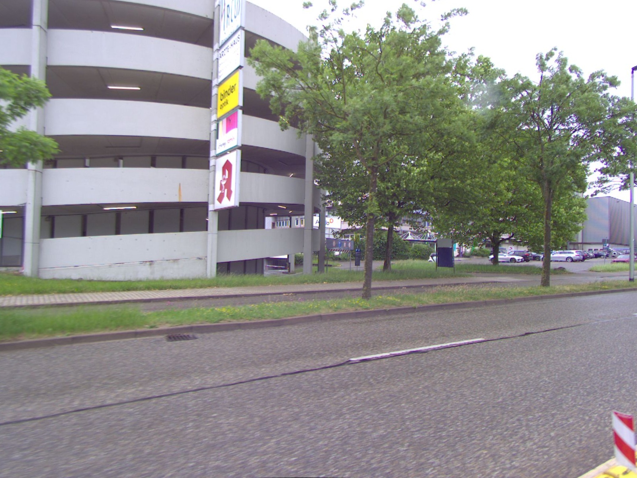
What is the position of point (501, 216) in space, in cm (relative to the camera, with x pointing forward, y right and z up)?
(3192, 1460, 171)

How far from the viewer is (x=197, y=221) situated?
905 inches

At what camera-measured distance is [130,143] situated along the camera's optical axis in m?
19.2

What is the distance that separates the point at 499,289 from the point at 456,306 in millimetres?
3450

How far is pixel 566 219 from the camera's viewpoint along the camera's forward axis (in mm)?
29795

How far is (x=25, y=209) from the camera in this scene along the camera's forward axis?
19011 millimetres

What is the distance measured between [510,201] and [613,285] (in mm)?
17210

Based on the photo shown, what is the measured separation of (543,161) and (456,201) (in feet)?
21.3

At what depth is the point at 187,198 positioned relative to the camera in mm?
18297

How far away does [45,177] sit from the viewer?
638 inches

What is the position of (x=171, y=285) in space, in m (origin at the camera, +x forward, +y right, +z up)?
(15.22, -5.80, -1.74)

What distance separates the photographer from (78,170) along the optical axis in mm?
16454

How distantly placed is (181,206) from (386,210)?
12543 mm

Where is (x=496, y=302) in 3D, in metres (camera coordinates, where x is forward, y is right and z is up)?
(12.18, 5.44, -1.88)

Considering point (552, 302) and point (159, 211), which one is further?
point (159, 211)

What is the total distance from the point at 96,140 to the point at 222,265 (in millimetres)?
9745

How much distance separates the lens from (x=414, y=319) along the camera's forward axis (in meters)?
8.85

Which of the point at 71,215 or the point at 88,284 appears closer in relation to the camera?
the point at 88,284

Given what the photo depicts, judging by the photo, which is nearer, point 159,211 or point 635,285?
point 635,285

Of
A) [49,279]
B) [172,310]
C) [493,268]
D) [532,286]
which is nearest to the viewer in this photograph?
[172,310]

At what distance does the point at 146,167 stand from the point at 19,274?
6.39m

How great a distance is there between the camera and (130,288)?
1388 centimetres

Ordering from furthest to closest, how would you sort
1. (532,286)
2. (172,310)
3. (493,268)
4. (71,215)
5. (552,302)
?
(493,268) → (71,215) → (532,286) → (552,302) → (172,310)
